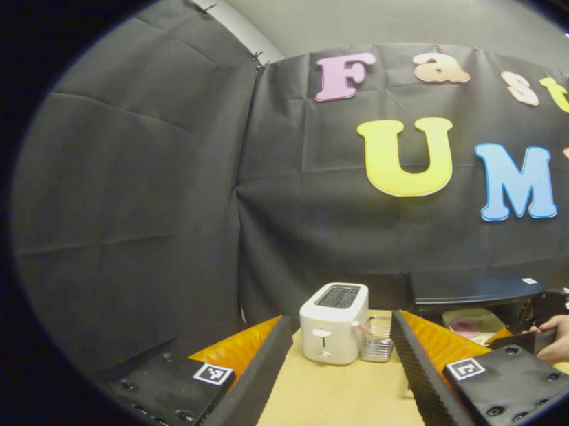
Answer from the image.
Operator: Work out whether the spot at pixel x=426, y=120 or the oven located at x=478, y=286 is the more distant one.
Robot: Probably the spot at pixel x=426, y=120.
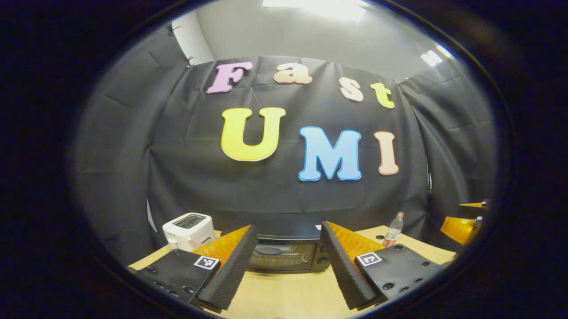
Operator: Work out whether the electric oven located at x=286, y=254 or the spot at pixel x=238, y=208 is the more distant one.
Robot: Probably the spot at pixel x=238, y=208.
